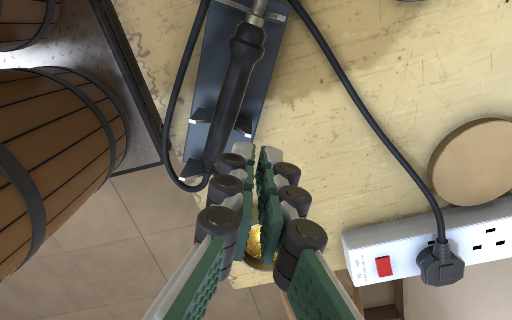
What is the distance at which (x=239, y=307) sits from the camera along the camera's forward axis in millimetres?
1484

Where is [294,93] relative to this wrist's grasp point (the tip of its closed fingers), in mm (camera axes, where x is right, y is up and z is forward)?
(34, 66, 84)

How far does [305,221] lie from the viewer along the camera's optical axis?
0.098m

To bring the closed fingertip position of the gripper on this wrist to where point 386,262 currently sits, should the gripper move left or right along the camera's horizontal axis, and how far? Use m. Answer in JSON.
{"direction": "right", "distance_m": 0.134}

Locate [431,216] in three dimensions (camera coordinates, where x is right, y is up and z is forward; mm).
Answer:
(184, -59, 282)

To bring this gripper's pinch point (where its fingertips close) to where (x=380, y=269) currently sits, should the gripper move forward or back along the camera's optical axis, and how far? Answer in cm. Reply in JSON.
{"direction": "forward", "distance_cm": 12.8}

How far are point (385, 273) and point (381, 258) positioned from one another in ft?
0.061

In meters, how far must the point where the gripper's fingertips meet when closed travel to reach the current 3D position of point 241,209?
0.043

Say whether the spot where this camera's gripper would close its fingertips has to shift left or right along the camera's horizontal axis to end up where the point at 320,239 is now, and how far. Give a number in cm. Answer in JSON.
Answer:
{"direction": "right", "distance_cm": 2.2}

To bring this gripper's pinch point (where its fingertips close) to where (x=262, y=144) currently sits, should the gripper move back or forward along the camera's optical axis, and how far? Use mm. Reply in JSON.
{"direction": "forward", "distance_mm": 105}

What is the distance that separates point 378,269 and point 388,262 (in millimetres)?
13

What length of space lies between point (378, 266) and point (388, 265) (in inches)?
0.40

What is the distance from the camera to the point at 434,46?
219 mm

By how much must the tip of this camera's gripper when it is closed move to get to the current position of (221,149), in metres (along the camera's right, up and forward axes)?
(-0.027, 0.016, 0.064)

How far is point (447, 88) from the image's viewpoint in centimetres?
23.3

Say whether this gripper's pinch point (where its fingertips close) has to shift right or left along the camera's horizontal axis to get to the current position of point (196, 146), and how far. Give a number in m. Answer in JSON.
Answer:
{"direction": "left", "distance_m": 0.054}

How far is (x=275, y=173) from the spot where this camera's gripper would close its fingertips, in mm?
19

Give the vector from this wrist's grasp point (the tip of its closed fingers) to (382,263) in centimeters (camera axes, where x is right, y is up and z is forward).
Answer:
(13.0, -9.8, 12.6)

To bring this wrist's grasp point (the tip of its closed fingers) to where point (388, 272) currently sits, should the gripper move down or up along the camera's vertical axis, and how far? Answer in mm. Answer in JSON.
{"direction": "down", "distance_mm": 108}

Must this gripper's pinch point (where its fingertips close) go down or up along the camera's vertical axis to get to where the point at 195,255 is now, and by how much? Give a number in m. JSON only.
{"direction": "down", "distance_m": 0.019}
